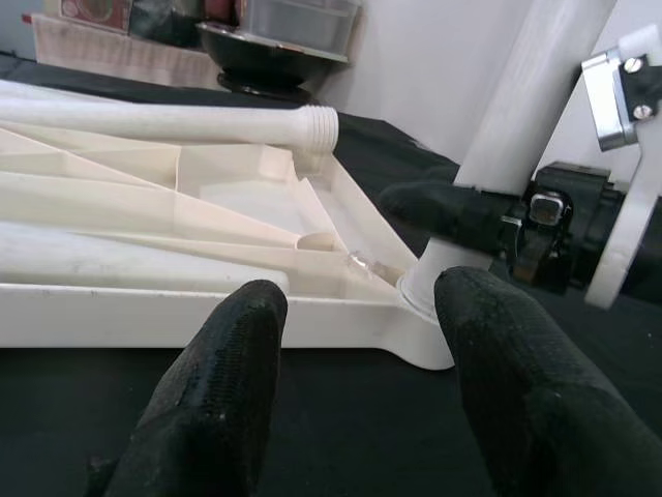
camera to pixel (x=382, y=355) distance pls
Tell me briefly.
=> Relative to the camera, pixel (x=382, y=355) sits at a depth of 27.1 centimetres.
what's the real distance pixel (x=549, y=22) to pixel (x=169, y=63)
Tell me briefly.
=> The actual distance between pixel (x=549, y=22) and pixel (x=169, y=63) is close to 114.7 centimetres.
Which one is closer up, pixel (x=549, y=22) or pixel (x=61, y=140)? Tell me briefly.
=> Looking at pixel (x=549, y=22) and pixel (x=61, y=140), the camera sits closer to pixel (x=549, y=22).
